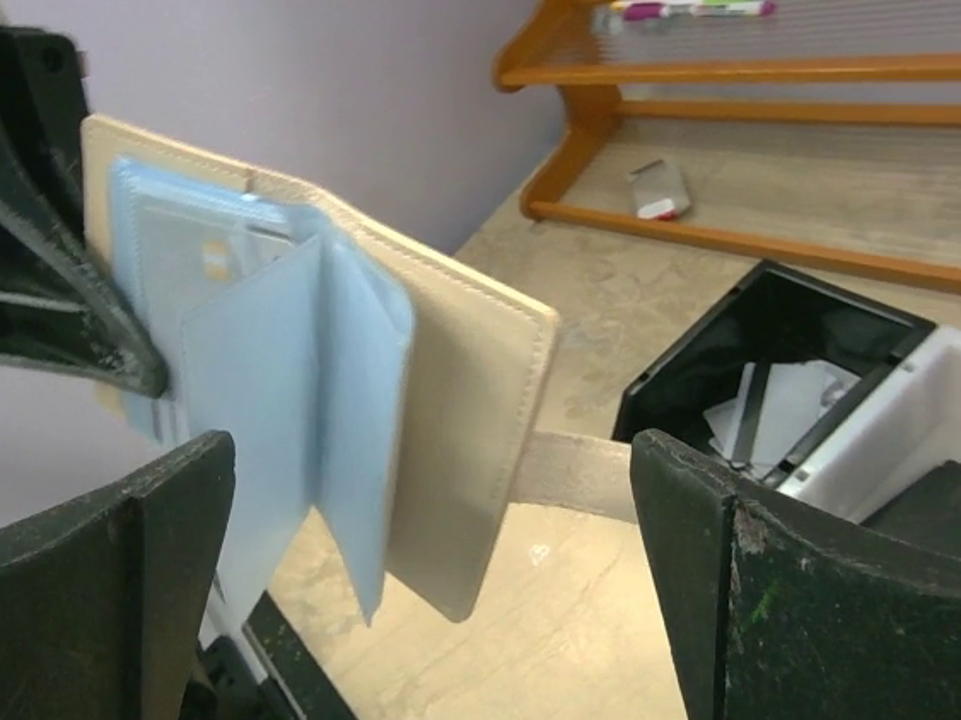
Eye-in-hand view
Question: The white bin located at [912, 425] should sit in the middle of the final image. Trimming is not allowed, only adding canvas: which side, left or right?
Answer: right

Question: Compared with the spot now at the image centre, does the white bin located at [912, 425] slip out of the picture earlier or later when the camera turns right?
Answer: later

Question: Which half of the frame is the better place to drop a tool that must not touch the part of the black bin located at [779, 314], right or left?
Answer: left

